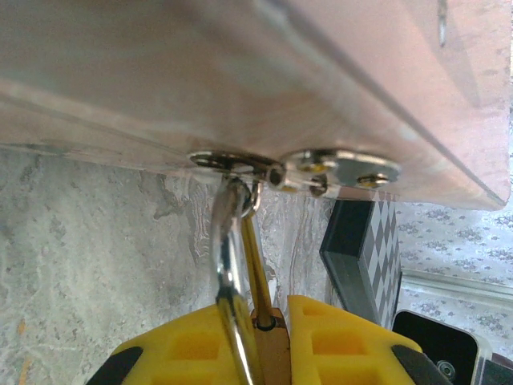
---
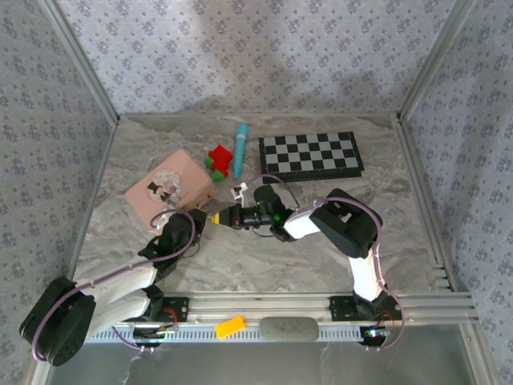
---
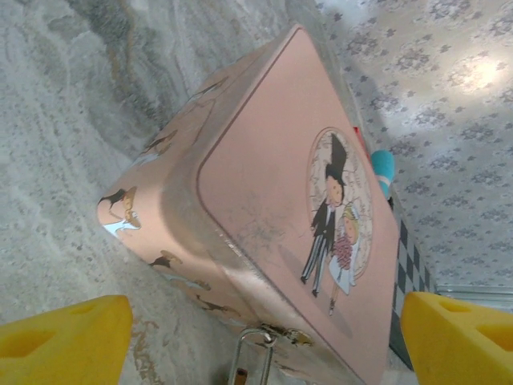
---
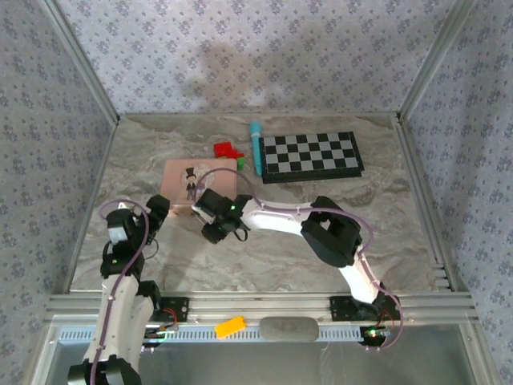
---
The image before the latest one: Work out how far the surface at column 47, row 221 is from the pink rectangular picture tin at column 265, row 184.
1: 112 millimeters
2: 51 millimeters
1
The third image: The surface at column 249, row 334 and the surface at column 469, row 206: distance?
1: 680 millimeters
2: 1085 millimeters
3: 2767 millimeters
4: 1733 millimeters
1
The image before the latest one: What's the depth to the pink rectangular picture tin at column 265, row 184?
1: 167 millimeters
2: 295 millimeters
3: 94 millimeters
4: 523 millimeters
1
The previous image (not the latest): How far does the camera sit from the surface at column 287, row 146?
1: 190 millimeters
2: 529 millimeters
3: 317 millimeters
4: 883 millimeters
1
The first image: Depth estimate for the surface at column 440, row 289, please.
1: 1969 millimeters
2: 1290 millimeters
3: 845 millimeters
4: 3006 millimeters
3
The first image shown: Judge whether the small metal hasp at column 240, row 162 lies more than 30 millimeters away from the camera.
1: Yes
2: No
1
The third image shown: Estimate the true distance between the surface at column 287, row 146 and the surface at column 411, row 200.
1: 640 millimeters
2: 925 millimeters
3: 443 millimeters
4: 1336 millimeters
1
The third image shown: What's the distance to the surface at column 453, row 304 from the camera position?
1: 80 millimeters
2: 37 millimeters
1
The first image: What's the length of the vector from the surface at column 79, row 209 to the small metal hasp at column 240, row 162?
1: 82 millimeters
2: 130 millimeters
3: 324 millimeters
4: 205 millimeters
1
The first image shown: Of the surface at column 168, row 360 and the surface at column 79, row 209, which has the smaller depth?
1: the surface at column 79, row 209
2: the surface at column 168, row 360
2
